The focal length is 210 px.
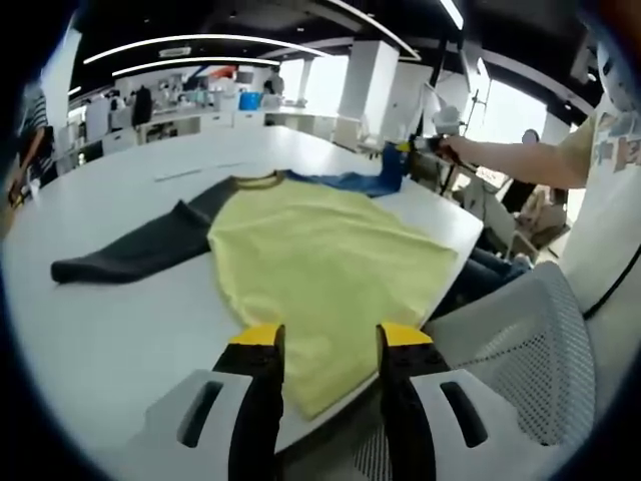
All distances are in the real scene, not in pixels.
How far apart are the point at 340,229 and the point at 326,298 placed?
14.0cm

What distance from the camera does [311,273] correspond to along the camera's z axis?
10.17 inches

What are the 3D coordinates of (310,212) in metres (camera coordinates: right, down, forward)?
(-0.031, -0.040, 0.371)

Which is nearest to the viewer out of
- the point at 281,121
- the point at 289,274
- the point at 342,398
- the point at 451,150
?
the point at 342,398

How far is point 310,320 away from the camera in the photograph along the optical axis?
205 millimetres

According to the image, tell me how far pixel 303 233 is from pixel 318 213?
6.8 cm

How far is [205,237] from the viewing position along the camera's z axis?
0.26 meters

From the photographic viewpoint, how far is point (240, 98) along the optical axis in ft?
6.79

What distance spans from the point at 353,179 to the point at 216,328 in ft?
1.57

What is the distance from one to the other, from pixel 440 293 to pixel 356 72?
14.945 ft

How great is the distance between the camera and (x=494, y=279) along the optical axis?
0.65 meters

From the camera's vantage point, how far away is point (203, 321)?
0.572 ft

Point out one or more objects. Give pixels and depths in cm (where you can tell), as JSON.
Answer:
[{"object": "garment", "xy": [321, 271], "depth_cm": 26.5}, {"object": "white bench", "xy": [110, 331]}]

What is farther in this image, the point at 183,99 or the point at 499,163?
the point at 183,99

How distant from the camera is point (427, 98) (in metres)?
0.65

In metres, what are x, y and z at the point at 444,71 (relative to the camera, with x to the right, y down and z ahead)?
(2.412, -3.436, 2.950)

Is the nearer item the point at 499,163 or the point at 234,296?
the point at 234,296

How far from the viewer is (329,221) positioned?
359 millimetres
